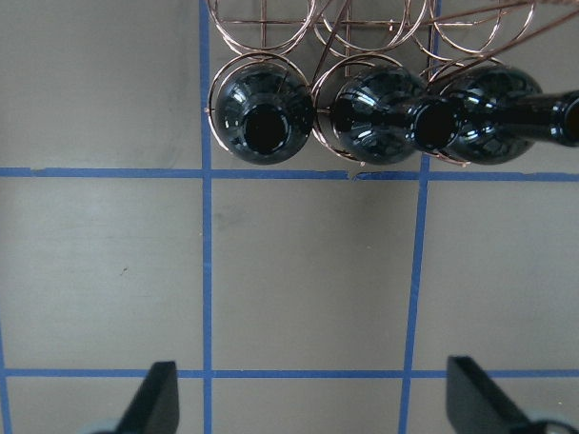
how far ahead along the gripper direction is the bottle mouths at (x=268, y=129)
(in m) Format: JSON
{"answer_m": 0.074}
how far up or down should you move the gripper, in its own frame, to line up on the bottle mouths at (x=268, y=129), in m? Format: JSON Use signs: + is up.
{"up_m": 0.088}
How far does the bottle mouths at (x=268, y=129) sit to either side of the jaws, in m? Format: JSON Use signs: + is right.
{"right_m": -0.016}
